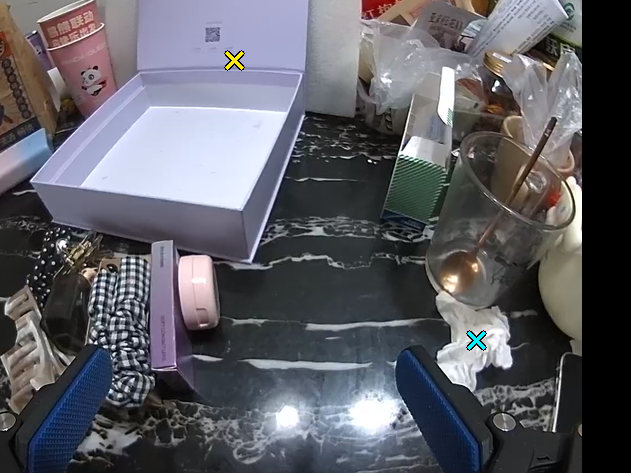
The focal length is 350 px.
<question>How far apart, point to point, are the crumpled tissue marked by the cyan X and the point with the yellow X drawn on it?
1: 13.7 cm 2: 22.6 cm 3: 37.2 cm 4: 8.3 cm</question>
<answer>3</answer>
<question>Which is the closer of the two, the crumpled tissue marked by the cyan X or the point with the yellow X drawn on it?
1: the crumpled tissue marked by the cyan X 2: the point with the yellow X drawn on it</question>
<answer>1</answer>
